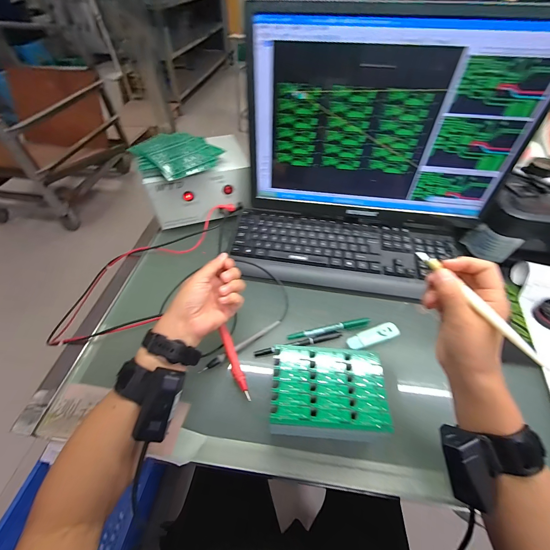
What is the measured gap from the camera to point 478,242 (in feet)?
1.636

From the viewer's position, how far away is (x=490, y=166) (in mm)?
425

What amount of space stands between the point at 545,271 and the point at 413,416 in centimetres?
45.7

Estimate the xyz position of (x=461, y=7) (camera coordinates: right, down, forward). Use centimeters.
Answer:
(23.2, -33.2, 32.1)

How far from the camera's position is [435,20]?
32.8 centimetres

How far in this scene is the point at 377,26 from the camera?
0.339 meters

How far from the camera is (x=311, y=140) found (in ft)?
1.430

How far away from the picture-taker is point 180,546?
41.0 centimetres

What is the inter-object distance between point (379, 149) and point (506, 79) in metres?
0.171

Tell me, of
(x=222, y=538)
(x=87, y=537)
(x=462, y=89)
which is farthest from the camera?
(x=222, y=538)

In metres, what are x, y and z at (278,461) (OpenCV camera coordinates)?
(0.005, 0.230, 0.321)

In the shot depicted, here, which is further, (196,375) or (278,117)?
(278,117)

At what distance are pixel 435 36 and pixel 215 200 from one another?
42.6 centimetres

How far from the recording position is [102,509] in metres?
0.262

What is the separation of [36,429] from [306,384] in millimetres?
349

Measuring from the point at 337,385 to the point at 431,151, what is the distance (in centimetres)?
39.4

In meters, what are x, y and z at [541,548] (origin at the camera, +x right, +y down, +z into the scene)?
(0.230, 0.235, 0.223)

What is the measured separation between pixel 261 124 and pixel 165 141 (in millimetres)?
205

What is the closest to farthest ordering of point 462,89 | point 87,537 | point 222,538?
point 87,537 < point 462,89 < point 222,538

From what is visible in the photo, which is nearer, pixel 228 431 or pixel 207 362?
pixel 228 431

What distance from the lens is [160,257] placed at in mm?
551

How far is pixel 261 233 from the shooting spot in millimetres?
517

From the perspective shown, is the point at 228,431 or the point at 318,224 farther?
the point at 318,224
